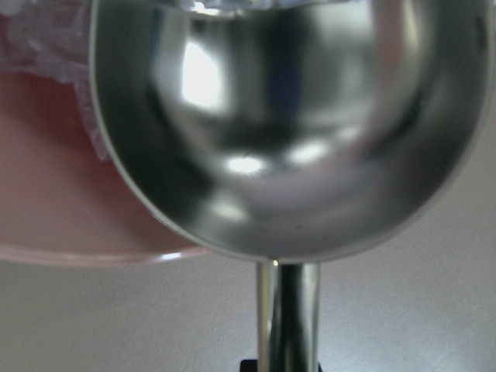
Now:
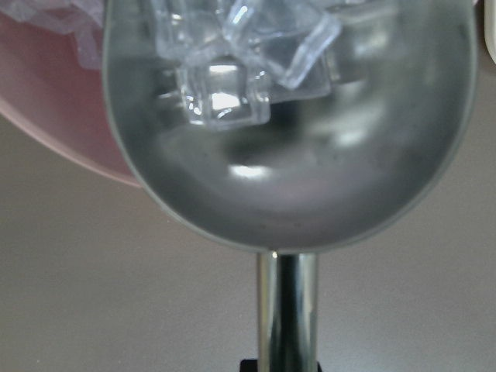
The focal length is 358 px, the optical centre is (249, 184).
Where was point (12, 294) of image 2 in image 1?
out of view
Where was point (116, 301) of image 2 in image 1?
[75, 328]
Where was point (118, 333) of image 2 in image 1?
[81, 358]
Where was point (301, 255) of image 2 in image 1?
moved
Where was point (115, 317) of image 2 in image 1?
[76, 343]
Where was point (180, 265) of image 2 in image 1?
[144, 286]
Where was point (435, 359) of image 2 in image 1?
[409, 346]
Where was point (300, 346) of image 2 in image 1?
moved
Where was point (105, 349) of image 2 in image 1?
out of view
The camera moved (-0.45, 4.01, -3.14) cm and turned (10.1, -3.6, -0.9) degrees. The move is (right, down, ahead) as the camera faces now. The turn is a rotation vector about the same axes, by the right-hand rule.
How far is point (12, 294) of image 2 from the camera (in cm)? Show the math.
In image 1: out of view, so can't triangulate
Depth: about 20.1 cm
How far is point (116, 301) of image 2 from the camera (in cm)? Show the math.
In image 1: (75, 328)
Lens distortion: small
Corrected for the turn = (75, 328) rotated by (-10.1, 3.6, 0.9) degrees = (85, 399)
Parallax in y = 399 - 301 = 98 px
Pixels from centre = 399 - 184 = 215 px
Depth = (focal length * move down - pixels from centre * move ahead) / parallax = (358 * 4.01 - 215 * (-3.14)) / 98 = (1435.58 - (-675.1)) / 98 = 2110.68 / 98 = 21.5 cm
